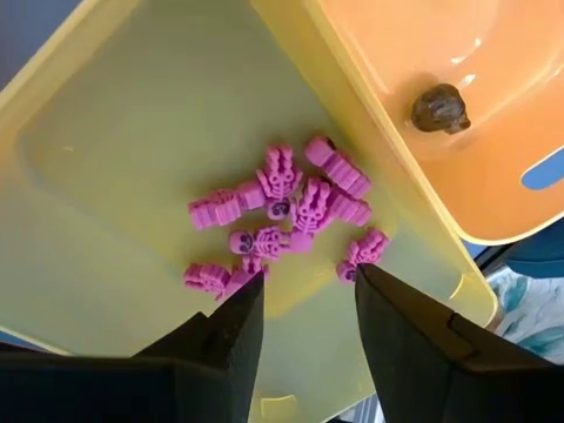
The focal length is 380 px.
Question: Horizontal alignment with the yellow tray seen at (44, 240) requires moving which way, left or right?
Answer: left

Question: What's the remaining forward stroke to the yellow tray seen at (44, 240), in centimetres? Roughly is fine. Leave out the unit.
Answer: 6

